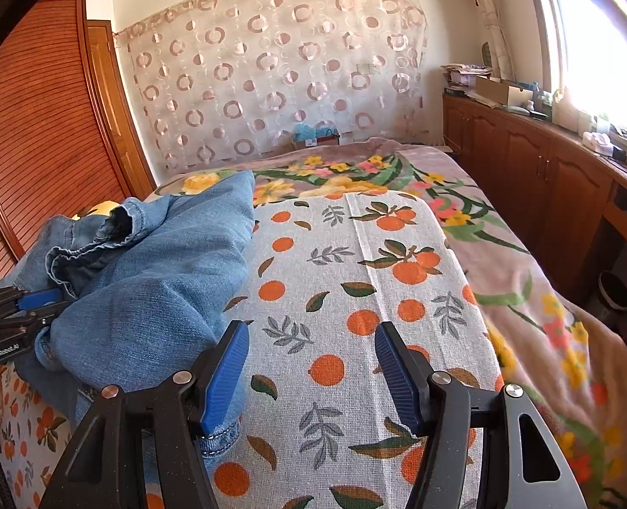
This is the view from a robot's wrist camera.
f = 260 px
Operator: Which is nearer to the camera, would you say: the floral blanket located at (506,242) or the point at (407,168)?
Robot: the floral blanket located at (506,242)
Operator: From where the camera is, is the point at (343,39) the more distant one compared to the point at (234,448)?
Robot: yes
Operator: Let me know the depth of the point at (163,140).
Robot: 1.72 m
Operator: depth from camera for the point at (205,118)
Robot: 1.65 m
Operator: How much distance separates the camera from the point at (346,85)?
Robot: 1.56 m
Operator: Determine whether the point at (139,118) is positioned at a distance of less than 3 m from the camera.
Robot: yes
